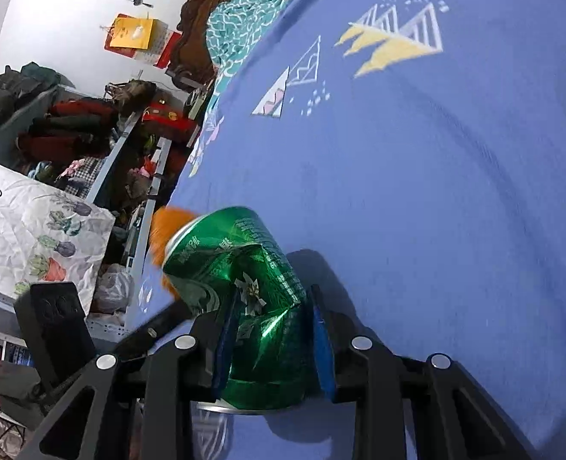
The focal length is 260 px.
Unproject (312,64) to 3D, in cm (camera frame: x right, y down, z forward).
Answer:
(3.2, -17.1, 23.4)

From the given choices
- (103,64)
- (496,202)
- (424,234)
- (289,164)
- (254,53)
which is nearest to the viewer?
(496,202)

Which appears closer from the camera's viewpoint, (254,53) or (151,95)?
(254,53)

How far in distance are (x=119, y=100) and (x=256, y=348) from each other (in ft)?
7.766

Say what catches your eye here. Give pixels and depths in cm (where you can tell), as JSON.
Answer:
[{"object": "orange peel", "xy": [164, 230]}, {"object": "can", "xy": [256, 299], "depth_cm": 10.9}]

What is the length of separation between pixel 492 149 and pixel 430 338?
7.5cm

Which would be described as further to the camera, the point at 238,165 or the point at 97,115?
the point at 97,115

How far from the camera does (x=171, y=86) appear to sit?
201.8 centimetres

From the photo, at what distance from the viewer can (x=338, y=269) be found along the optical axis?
12.7cm

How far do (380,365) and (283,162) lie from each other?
0.580 feet

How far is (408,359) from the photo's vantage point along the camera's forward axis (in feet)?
0.249

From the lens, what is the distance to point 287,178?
0.647 ft

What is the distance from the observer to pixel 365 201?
0.414 feet

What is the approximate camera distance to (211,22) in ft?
4.918

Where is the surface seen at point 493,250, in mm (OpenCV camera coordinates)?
(72, 7, 69)

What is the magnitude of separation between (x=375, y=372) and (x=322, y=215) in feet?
0.331

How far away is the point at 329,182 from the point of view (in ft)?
0.506

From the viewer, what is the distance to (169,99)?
2082 mm
